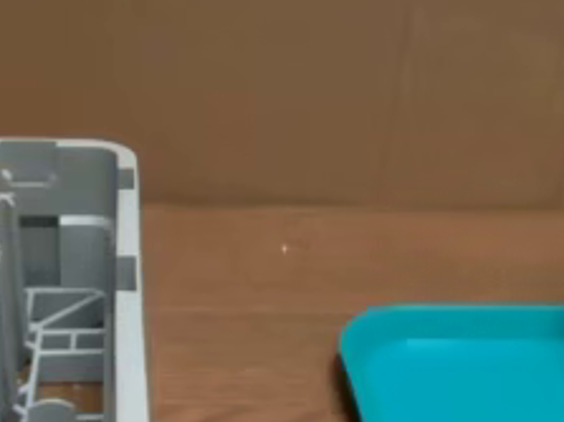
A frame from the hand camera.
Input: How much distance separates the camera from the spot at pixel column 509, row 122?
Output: Somewhere near 63.7 cm.
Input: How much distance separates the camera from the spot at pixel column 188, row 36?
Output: Somewhere near 58.3 cm.
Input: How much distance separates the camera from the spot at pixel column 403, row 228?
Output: Somewhere near 61.1 cm.
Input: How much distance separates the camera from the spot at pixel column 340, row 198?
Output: Somewhere near 64.5 cm.
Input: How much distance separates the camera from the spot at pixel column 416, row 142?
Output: Somewhere near 63.4 cm.
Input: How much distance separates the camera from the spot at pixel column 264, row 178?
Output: Somewhere near 63.1 cm.
